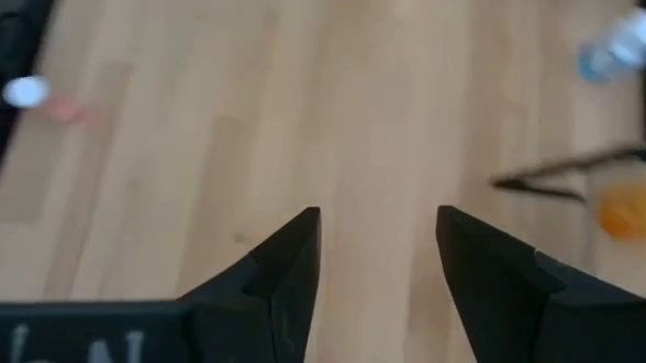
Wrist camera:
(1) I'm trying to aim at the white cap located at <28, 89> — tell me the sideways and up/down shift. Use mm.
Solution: Just 297 millimetres left and 7 millimetres up.
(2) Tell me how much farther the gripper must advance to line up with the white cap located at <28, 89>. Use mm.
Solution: 216 millimetres.
